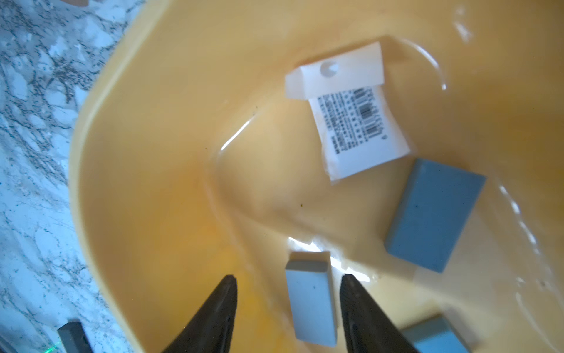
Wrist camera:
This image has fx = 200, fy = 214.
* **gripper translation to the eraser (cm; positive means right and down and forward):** [+1.5, +2.1, +0.8]
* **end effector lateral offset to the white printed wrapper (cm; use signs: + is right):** +3.2
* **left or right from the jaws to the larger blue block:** right
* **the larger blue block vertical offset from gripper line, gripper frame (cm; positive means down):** -3.6
